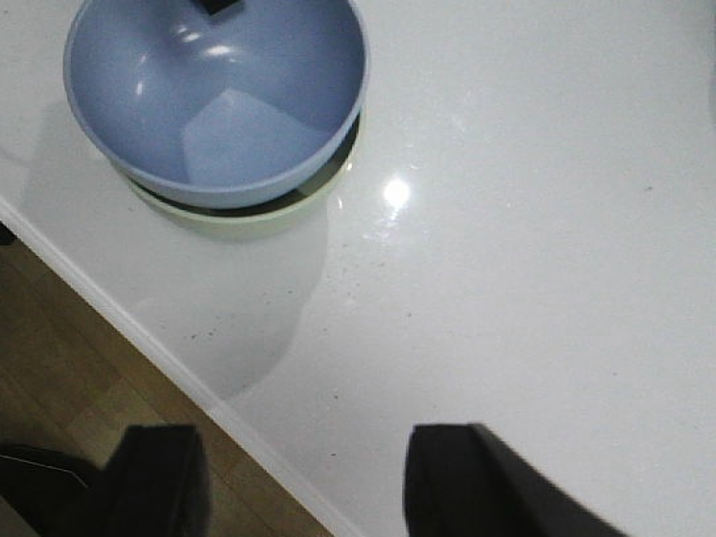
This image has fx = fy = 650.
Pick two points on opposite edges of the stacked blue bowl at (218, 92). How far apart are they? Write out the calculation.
Physical size ~ 12.8 cm
Edges: (71, 109), (361, 109)
Size in pixels = 361 - 71 = 290 px
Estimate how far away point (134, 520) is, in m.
0.083
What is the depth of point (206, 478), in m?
0.109
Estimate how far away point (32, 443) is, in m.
1.087
